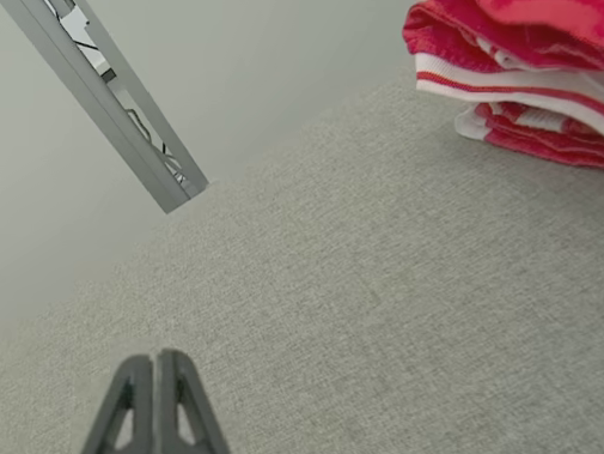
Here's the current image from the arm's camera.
point column 48, row 228 camera range	0.703 m
range to point column 526, row 221	0.245 m
farther from lens, point column 162, row 110 or point column 321, row 152	point column 162, row 110
point column 545, row 163 camera depth	0.268 m
sensor-to-point column 316, row 79 distance	0.723 m
